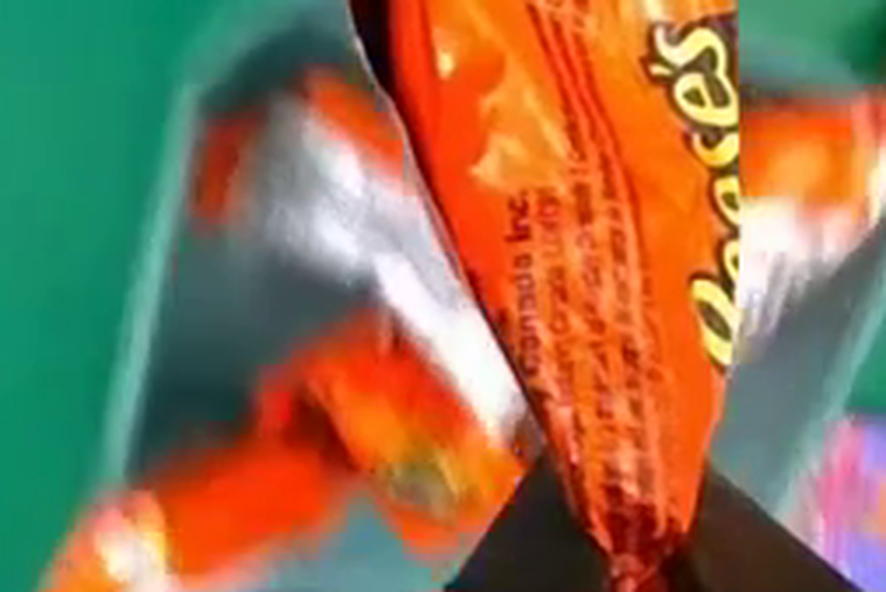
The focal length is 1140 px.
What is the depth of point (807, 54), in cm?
21.4
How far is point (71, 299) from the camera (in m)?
0.207
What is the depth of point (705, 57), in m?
0.080
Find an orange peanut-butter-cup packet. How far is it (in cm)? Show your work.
Pixel: (586, 183)
Opposite edges: (466, 280), (740, 163)
Size in the image = sqrt((740 - 466)**2 + (280 - 163)**2) = 298 px
Physical size ~ 2.1 cm
Distance from the camera = focal length * physical size / size in the image = 1140 * 2.1 / 298 = 8.0 cm
